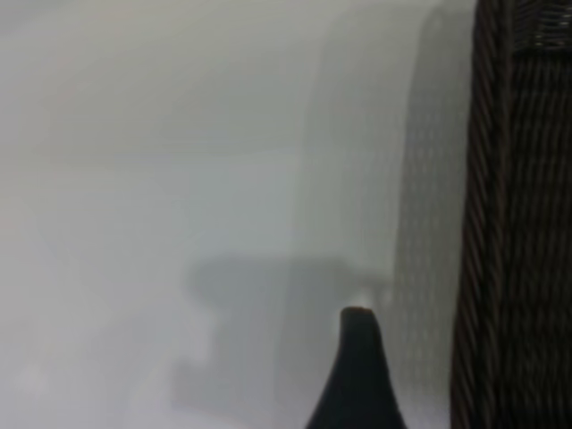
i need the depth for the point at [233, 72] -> About 14.7 in from the camera.
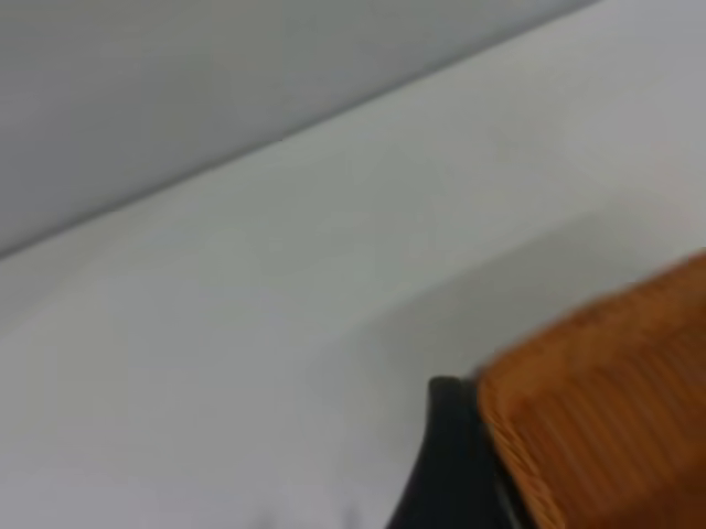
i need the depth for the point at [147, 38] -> About 20.7 in from the camera.
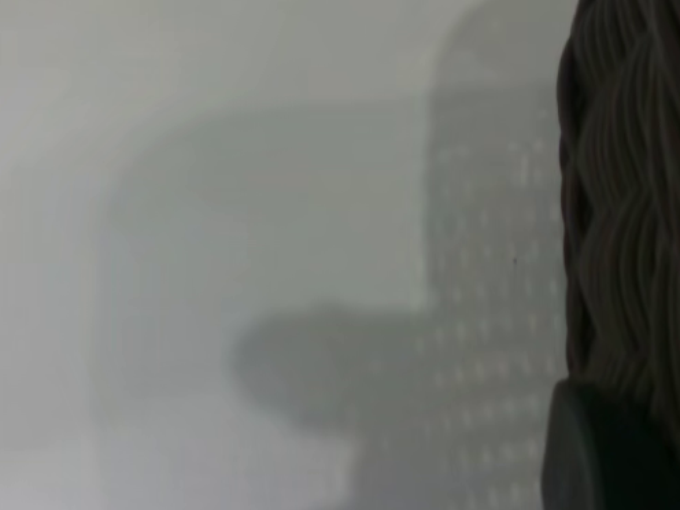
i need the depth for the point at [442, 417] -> About 9.3 in from the camera.
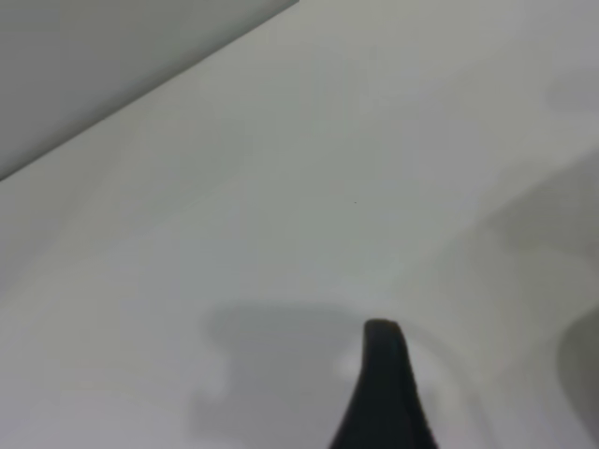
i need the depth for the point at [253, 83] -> About 17.6 in from the camera.
